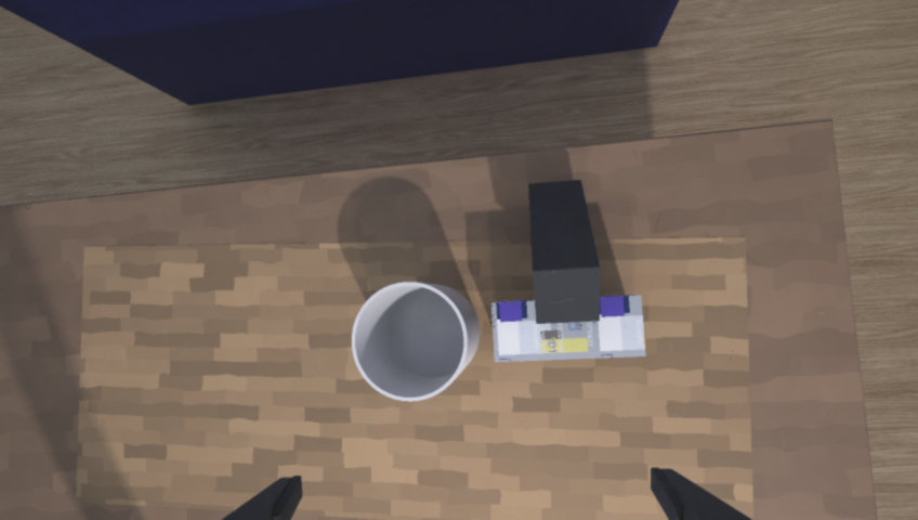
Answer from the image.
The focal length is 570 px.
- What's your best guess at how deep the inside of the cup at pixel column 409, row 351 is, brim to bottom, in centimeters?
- 9.4 cm
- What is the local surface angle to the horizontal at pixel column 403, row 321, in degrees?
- 0°
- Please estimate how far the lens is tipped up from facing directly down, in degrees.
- 9°
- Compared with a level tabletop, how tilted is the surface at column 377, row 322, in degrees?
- 89°
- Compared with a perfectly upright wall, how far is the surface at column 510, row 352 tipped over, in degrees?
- 90°
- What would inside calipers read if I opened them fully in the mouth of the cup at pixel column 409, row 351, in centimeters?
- 8.6 cm
